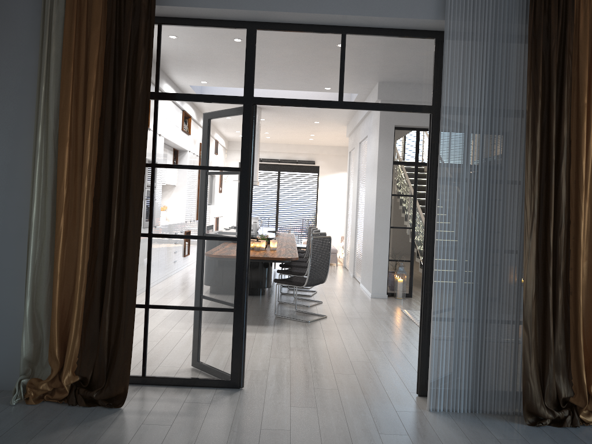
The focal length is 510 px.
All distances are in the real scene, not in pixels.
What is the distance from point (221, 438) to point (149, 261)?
4.57 ft

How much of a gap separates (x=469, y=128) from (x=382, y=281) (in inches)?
187

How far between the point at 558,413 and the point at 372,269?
4.71m

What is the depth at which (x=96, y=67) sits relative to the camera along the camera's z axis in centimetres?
346

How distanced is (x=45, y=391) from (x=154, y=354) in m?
0.73

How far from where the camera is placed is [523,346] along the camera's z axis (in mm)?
3337

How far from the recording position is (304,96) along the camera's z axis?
12.4 ft

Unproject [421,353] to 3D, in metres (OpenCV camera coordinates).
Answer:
(0.92, 1.07, 3.78)

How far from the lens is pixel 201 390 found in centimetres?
370

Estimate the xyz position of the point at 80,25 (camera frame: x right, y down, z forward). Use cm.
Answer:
(-146, -124, 349)

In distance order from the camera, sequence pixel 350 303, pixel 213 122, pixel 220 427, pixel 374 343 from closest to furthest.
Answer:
1. pixel 220 427
2. pixel 213 122
3. pixel 374 343
4. pixel 350 303

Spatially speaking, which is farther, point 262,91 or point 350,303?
point 350,303

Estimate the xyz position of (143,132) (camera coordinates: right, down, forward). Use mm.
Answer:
(-1014, -503, 3398)

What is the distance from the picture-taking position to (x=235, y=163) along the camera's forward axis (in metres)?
3.77

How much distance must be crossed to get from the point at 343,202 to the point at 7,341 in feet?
43.7

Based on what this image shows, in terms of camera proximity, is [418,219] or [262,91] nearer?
[262,91]

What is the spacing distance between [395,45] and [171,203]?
201 centimetres

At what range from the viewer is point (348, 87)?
12.4 feet

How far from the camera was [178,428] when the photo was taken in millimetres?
3071

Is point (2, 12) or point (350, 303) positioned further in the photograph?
point (350, 303)

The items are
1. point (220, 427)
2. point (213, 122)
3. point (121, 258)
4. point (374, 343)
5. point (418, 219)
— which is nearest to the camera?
point (220, 427)

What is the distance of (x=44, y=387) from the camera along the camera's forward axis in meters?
3.36

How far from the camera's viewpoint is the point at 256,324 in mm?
5856
